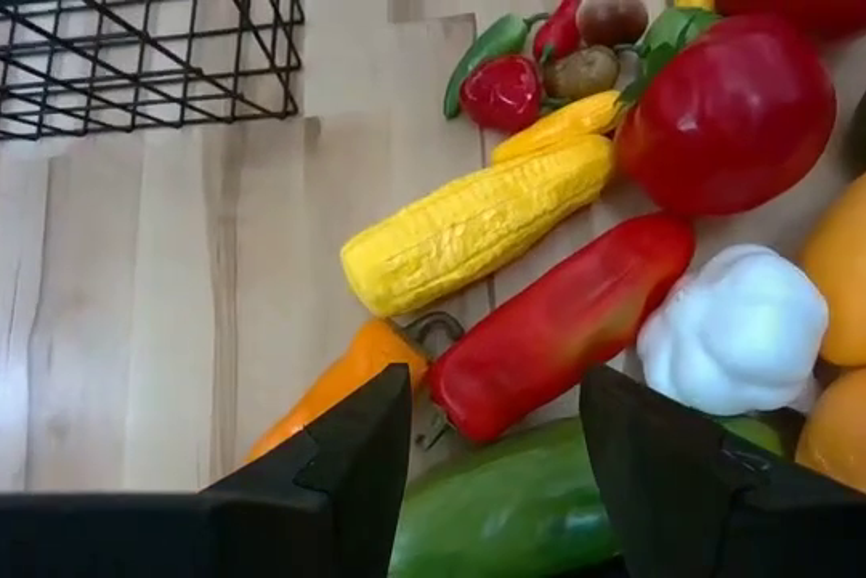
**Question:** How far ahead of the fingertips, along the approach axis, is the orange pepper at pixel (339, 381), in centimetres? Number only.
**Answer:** 7.9

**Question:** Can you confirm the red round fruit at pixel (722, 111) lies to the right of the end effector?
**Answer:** Yes.

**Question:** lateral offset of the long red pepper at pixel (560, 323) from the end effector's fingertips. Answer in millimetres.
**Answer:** right by 29

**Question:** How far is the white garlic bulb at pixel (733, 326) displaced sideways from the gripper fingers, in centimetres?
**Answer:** right by 7.5

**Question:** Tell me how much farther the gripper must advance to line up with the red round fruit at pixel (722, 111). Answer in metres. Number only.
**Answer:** 0.073

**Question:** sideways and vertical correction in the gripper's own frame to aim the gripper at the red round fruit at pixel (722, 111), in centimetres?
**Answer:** right by 7.4 / up by 5.4

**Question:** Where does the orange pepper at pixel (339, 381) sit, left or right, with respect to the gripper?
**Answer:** left

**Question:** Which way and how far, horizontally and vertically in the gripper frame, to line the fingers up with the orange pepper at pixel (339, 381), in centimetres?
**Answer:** left by 5.3 / down by 4.4

